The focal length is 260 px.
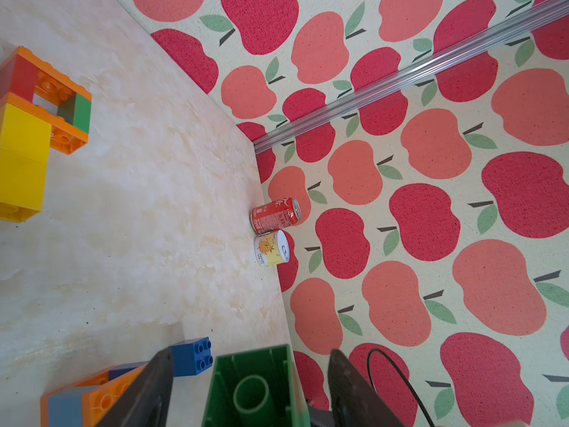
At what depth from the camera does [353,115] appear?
0.827m

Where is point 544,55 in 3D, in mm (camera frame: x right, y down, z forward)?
(612, -352, 704)

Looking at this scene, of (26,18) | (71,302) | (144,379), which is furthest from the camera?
(26,18)

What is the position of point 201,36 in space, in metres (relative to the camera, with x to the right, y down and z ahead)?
(-0.174, -0.343, 0.514)

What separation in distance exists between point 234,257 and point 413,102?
0.650m

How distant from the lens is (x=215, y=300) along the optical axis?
1.349 ft

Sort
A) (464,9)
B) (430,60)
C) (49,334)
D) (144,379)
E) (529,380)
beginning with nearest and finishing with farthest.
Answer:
(144,379), (49,334), (529,380), (464,9), (430,60)

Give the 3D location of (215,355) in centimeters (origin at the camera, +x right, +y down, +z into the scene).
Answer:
(-10.5, 19.9, 37.2)

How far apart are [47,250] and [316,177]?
2.319 ft

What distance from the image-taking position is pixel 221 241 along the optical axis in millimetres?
479

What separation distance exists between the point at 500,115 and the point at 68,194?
0.899 m

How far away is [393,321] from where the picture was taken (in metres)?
0.677

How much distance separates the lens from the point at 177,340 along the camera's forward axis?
310 mm

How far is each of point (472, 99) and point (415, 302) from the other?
1.673 ft

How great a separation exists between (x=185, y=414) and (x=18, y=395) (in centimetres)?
18.5

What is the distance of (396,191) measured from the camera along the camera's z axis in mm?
740

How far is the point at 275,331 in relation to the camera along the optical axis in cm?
59.9

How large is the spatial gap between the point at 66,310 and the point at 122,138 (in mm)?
207

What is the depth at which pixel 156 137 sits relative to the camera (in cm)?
37.6

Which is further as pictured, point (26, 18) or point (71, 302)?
point (26, 18)

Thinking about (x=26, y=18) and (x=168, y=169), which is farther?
(x=168, y=169)

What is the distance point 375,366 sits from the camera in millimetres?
668

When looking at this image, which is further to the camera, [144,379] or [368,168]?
[368,168]
